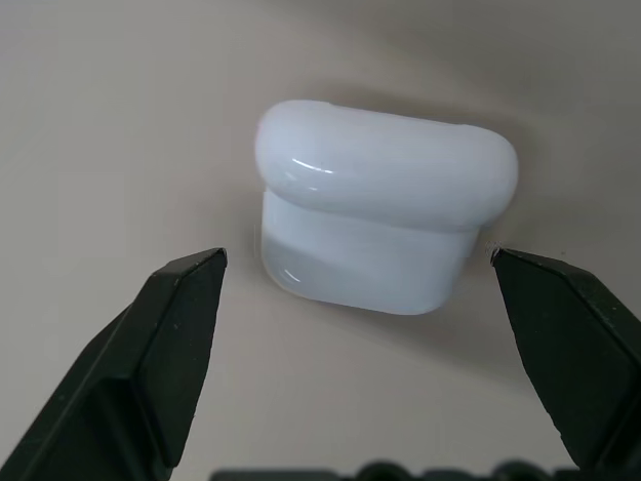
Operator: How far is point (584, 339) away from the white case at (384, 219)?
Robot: roughly 1.6 inches
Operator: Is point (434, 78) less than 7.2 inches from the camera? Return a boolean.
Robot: True
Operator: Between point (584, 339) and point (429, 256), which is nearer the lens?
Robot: It's point (584, 339).
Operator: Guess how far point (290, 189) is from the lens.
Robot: About 3.3 inches from the camera.
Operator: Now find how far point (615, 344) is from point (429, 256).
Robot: About 1.5 inches.
